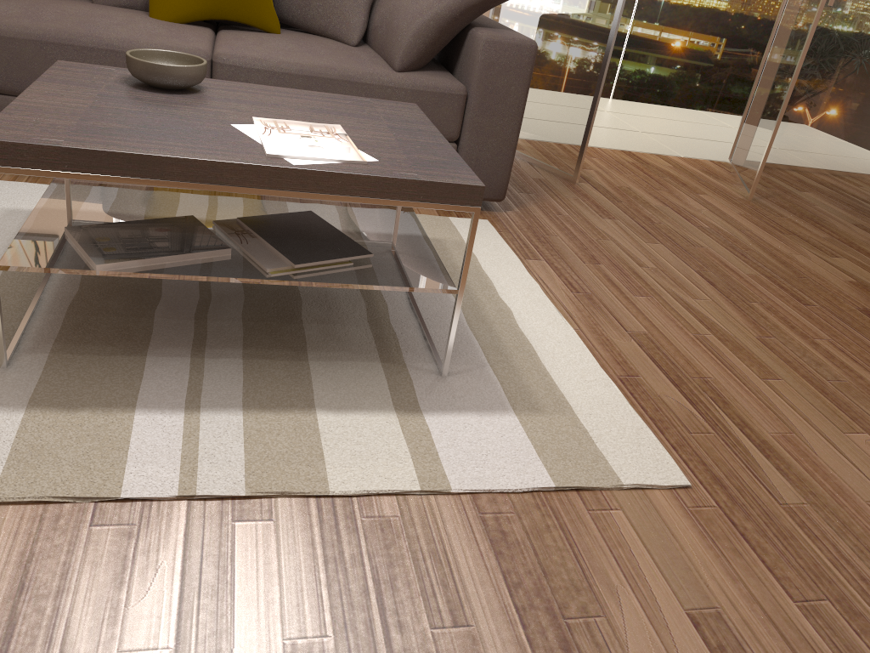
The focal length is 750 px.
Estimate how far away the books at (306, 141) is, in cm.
192.4
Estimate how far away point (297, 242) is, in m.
2.076
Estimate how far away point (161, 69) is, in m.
2.136
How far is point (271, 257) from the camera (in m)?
2.046
